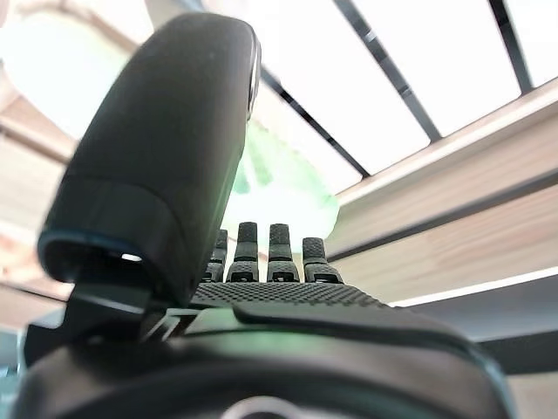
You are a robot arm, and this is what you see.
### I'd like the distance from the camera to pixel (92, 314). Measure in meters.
around 0.048 m

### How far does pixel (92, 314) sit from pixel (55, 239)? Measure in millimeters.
around 15 mm

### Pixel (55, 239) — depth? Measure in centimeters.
around 4.5 cm

